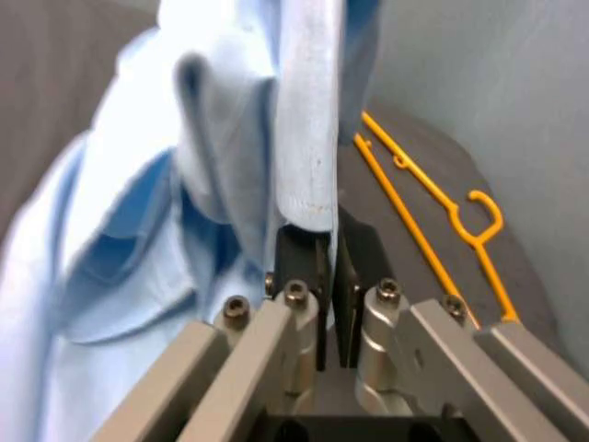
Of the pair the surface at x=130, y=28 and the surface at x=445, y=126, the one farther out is the surface at x=445, y=126.
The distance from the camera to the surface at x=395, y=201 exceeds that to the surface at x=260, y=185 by 0.274m.
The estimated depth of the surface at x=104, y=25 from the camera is 0.440m.
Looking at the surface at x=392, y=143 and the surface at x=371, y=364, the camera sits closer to the surface at x=371, y=364.
